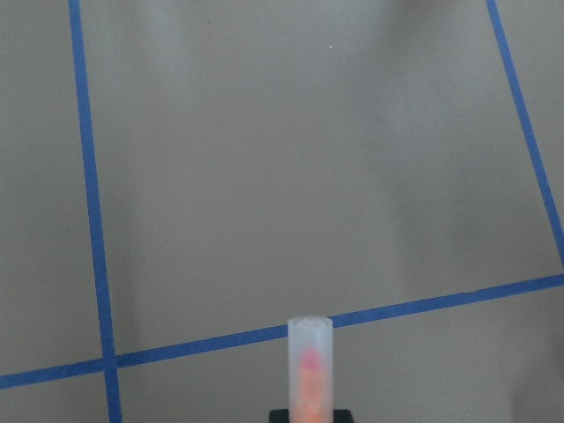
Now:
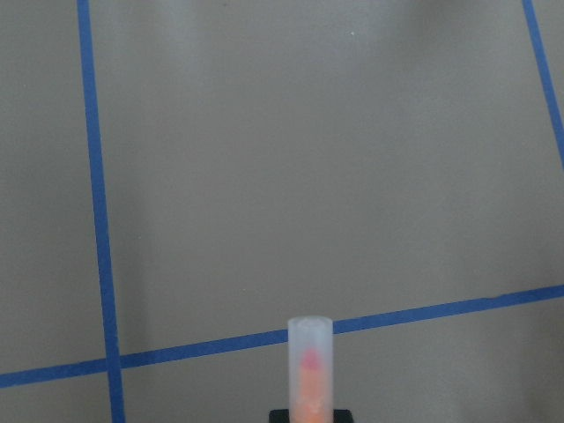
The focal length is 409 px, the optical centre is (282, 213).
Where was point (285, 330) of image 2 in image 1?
[273, 328]
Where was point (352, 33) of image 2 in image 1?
[331, 46]
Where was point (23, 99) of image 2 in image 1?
[21, 114]
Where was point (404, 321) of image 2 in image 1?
[387, 316]
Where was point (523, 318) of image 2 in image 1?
[500, 311]
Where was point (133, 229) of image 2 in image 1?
[127, 234]
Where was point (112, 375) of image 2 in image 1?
[108, 375]
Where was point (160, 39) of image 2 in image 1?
[151, 55]
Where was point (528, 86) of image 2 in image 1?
[498, 92]
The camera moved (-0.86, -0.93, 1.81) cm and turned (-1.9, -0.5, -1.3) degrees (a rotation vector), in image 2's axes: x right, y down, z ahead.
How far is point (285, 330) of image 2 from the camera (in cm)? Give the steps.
Same point in image 1: (273, 328)
Lens distortion: small
Without the rotation = (273, 328) rotated by (1.9, 0.5, 1.3) degrees = (274, 313)
Shift in y = 313 - 330 = -17 px
Pixels from centre = 313 - 213 = 100 px
Depth = (focal length × move down - pixels from centre × move ahead) / shift = (409 × (-0.93) - 100 × 1.81) / (-17) = (-380.37 - 181) / (-17) = -561.37 / (-17) = 33.0 cm
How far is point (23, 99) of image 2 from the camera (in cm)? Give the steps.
Same point in image 1: (21, 114)
Lens distortion: small
Without the rotation = (21, 114) rotated by (1.9, 0.5, 1.3) degrees = (26, 94)
Shift in y = 94 - 99 = -5 px, too small to triangulate
Depth by eye ≈ 33.4 cm
